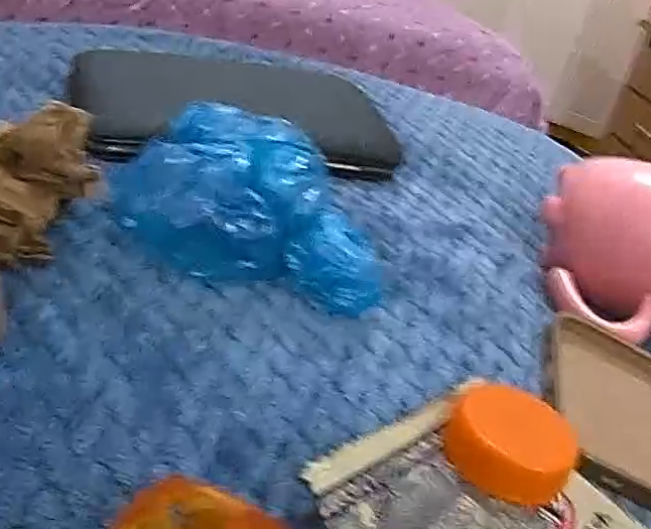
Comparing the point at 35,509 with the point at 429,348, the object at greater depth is the point at 429,348.
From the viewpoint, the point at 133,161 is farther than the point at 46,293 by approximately 2.8 centimeters.
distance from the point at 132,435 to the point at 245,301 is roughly 6.6 centimeters
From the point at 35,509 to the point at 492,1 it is 265.6 centimeters.
